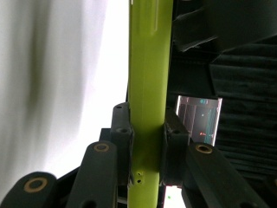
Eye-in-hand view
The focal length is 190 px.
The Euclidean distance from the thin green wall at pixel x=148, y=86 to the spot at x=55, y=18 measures 98 mm.
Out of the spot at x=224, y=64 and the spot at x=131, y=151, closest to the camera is the spot at x=131, y=151.
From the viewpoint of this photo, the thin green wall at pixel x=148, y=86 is 78 mm away.
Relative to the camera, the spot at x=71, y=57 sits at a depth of 160 mm.
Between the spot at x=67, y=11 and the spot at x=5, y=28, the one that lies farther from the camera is the spot at x=67, y=11.
